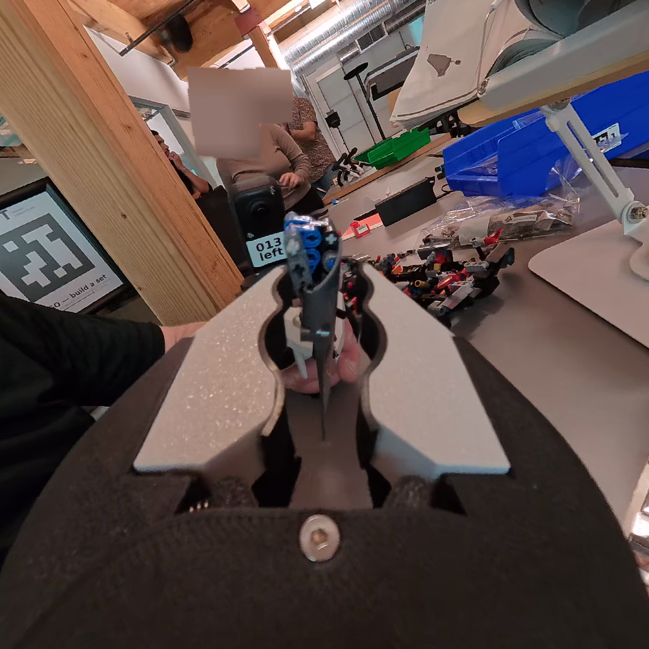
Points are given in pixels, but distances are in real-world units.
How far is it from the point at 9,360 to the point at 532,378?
478mm

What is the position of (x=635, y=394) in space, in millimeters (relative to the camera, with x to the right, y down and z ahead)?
(174, 37, 197)

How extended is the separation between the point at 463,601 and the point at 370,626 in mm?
12

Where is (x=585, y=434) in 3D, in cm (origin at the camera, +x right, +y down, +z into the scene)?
(14.3, 5.8, 19.4)

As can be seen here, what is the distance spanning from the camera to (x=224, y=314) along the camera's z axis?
0.333 ft

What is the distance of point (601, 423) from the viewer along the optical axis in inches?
7.62

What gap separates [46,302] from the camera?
0.80 metres

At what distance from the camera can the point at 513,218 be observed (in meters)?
0.42

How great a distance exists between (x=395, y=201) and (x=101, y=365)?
635mm

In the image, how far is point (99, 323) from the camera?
1.503ft

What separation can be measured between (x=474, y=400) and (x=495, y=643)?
42 millimetres

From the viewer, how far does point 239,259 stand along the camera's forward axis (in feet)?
4.58

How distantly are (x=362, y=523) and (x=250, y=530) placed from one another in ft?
0.05

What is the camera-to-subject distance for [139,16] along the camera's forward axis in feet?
12.48

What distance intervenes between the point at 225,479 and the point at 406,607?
3.3 centimetres

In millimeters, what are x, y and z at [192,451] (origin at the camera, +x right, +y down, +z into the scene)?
(-25, 23, 67)

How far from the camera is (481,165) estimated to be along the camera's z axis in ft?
1.91

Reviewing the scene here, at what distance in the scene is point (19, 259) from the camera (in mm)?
759
